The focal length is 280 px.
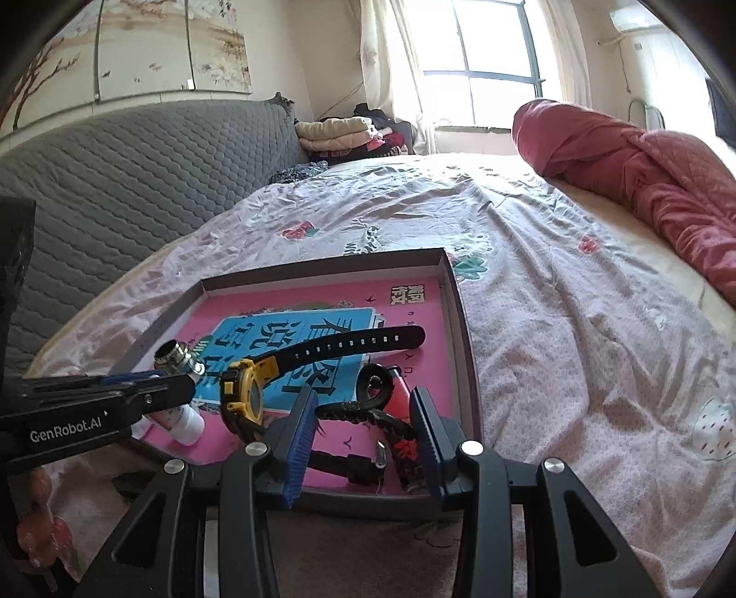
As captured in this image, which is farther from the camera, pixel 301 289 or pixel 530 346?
pixel 301 289

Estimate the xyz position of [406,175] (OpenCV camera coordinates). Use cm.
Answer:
(12.6, -45.1, 77.9)

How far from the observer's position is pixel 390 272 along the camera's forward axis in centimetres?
27.6

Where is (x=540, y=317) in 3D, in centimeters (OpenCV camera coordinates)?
(14.7, -0.4, 20.4)

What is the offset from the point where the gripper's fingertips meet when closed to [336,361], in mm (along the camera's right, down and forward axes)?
(-22, -9, 67)

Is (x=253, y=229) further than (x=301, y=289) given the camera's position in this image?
Yes

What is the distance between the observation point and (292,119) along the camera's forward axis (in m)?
1.461

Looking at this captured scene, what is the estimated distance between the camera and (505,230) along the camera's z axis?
34.3cm

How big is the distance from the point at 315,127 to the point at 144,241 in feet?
4.669

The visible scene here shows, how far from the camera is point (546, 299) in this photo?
0.726 ft

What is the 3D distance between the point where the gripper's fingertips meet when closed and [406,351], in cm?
7.0

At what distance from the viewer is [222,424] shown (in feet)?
0.528

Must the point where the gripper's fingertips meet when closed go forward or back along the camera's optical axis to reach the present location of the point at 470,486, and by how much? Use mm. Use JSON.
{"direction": "back", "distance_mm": 67}

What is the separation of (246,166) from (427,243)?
111.6 centimetres

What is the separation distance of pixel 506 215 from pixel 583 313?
296 mm

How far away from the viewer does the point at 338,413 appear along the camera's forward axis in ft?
0.352

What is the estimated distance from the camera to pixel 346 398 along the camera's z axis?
0.548ft

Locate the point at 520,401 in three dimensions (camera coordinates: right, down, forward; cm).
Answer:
(9.0, 4.6, 14.2)

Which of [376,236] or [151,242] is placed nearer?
[376,236]

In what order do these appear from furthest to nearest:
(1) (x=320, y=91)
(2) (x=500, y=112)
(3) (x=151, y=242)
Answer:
(2) (x=500, y=112), (1) (x=320, y=91), (3) (x=151, y=242)

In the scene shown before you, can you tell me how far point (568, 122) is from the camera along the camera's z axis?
0.493 metres

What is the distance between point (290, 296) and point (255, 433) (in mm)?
185

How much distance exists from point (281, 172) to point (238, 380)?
1.422 m

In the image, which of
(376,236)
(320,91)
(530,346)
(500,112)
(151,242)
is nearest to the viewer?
(530,346)

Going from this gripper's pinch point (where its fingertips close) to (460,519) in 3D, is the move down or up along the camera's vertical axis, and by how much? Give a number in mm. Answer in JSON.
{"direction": "down", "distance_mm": 53}

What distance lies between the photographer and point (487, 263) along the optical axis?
291 mm

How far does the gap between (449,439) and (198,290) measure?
343 mm
